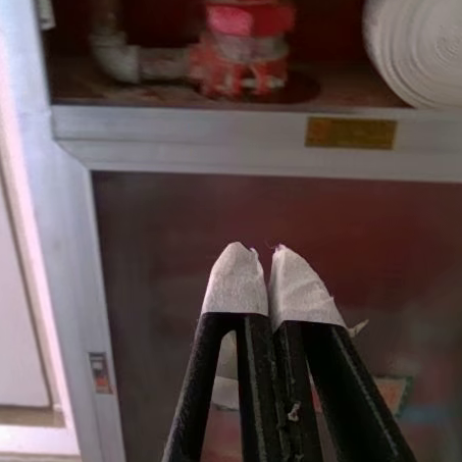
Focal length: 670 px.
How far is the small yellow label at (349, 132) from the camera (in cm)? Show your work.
Actual size ≈ 9.0 cm
Edges: (306, 131), (394, 134)
Size in pixels = √((394 − 306)² + (134 − 131)²) = 88 px
Distance = focal length × actual size / size in pixels = 670 × 9.0 / 88 = 68.5 cm
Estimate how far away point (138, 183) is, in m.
0.742
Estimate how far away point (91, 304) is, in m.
0.868
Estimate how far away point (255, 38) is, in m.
0.674
